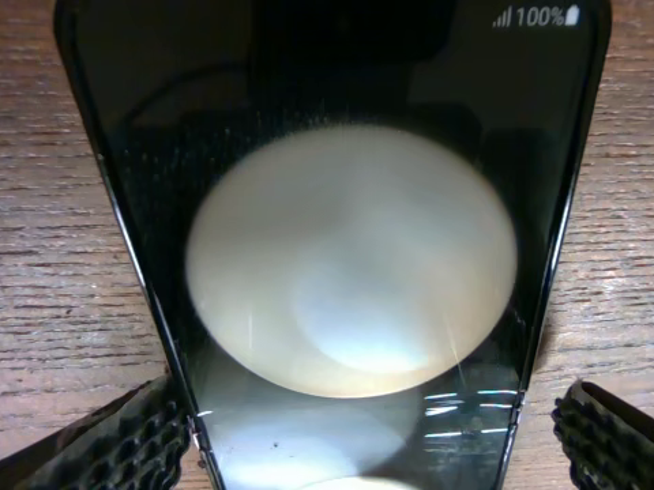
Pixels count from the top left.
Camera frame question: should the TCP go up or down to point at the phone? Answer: Up.
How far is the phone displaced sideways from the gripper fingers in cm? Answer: Left 2.4 cm.
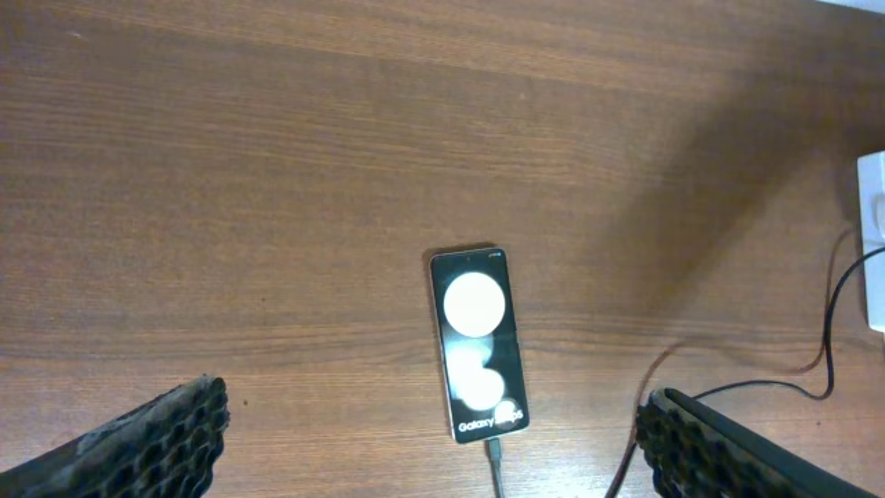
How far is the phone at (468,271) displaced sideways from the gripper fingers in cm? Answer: Right 2.2 cm.
